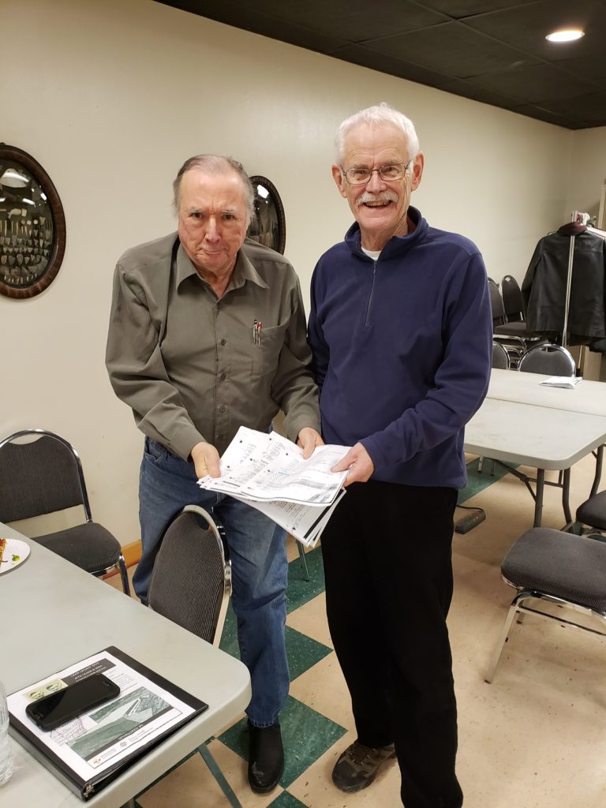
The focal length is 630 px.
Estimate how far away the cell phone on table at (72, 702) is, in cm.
94.6
